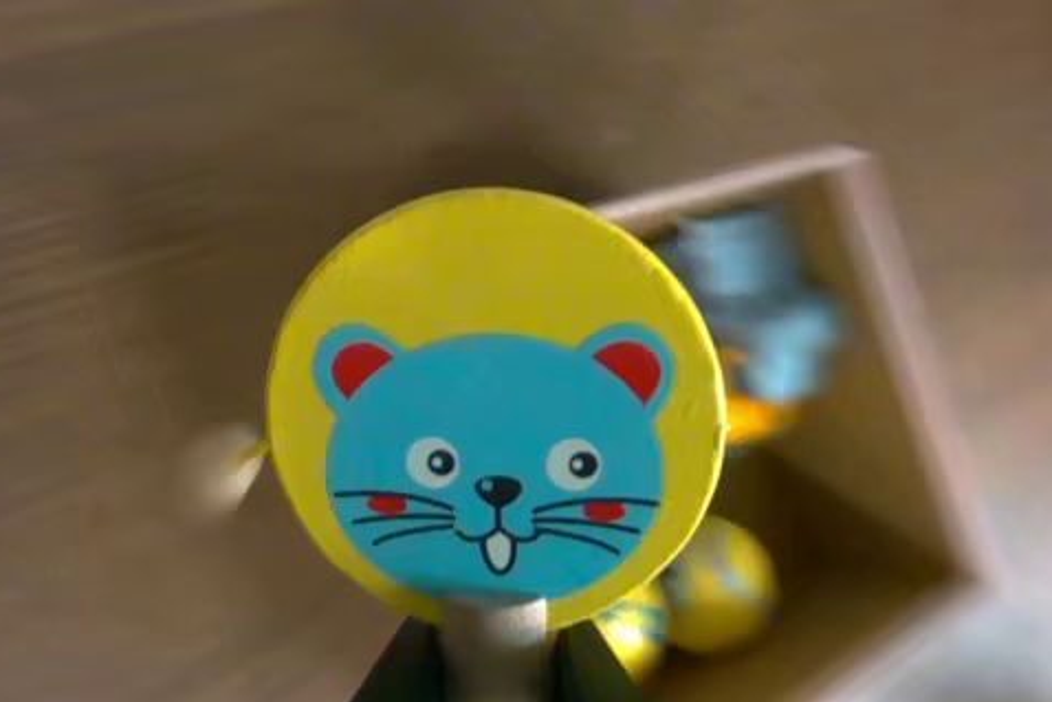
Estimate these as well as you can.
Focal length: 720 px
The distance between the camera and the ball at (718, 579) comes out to 286 millimetres.
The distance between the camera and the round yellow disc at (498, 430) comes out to 76 millimetres.
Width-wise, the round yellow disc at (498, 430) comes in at 49 millimetres.
